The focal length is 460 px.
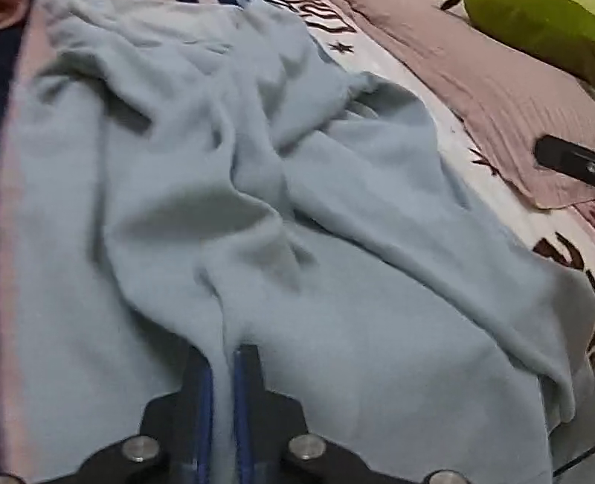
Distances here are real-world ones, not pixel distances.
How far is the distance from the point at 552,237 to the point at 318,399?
0.324m

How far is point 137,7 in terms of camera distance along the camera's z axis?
1.380 ft

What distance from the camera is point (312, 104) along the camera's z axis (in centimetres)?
32.6

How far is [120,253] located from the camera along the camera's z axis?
6.56 inches

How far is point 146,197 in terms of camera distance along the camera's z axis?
181 mm

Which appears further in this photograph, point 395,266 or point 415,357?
point 395,266

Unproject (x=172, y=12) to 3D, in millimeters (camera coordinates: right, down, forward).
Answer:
(-125, -247, 430)

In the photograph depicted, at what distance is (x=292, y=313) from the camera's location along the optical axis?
0.573 feet

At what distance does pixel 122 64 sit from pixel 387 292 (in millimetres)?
201

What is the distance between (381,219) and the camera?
0.253 meters

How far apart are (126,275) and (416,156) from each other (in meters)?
0.236

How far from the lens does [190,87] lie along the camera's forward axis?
25.6 centimetres

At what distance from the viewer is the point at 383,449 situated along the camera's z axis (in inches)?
6.60

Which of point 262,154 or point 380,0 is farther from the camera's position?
point 380,0

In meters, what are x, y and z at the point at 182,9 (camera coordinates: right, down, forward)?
(-0.118, -0.257, 0.443)

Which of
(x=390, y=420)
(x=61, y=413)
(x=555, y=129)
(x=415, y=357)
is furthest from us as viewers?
(x=555, y=129)

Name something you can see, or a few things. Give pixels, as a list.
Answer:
- light blue garment (260, 198)
